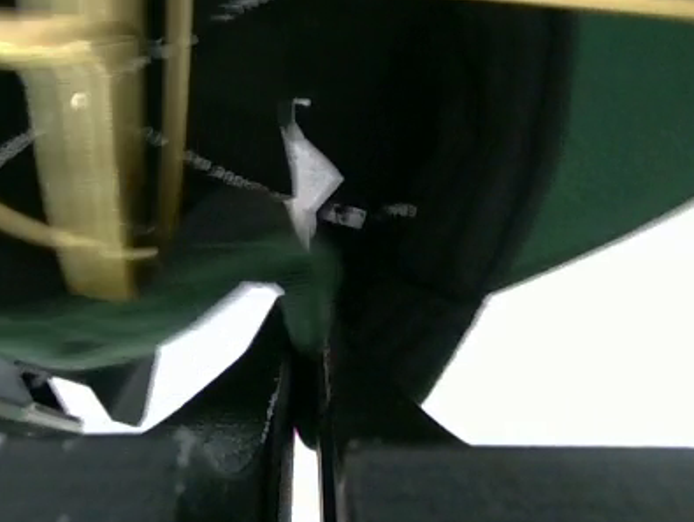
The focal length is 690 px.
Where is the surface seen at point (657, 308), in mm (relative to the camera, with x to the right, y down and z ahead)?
(114, 17, 258)

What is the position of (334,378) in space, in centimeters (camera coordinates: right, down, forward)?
(-0.2, 1.7, 9.9)

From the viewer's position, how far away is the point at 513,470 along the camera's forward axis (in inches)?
1.36

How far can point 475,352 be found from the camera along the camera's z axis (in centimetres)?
43.6

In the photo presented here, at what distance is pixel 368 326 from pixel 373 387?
59 millimetres

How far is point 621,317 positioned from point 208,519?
0.876ft

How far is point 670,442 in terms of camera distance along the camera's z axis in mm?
250

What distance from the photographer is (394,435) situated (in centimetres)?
8.1

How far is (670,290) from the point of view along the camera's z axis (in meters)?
0.251

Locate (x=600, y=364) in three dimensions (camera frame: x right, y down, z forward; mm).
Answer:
(107, 44, 296)

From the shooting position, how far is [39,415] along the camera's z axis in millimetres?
355

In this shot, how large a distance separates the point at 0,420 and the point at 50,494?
1.204ft

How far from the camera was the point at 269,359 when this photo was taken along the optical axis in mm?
106

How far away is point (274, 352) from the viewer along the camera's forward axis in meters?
0.110

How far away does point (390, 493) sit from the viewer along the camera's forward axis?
0.034 m
